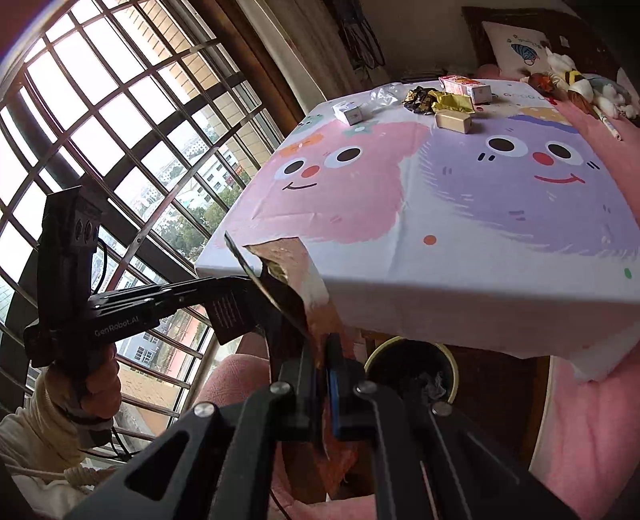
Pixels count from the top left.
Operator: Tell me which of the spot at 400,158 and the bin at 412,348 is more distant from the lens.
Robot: the bin at 412,348
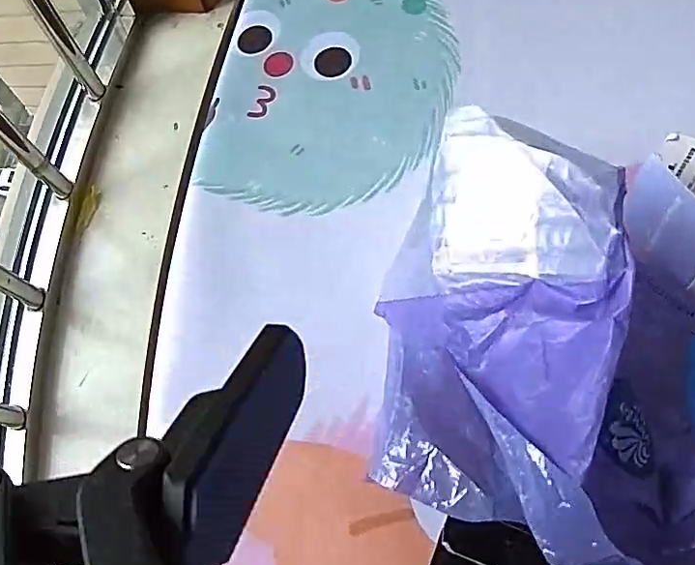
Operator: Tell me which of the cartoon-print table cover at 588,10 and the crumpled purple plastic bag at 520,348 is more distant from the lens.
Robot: the cartoon-print table cover
